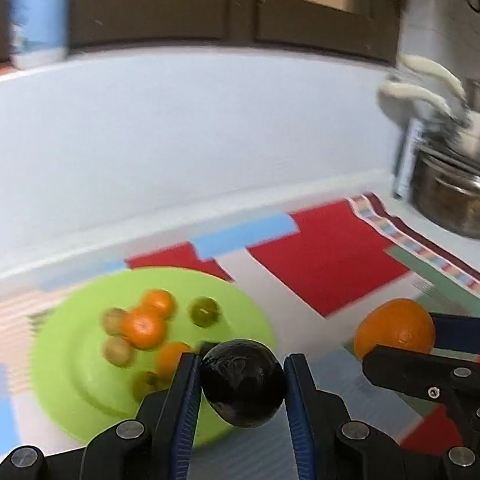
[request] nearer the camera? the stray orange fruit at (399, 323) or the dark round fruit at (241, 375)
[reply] The dark round fruit
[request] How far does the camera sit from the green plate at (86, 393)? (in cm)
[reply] About 26.1 cm
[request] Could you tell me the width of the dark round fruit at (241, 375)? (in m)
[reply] About 0.025 m
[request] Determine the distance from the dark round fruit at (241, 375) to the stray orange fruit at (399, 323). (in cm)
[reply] About 8.6 cm
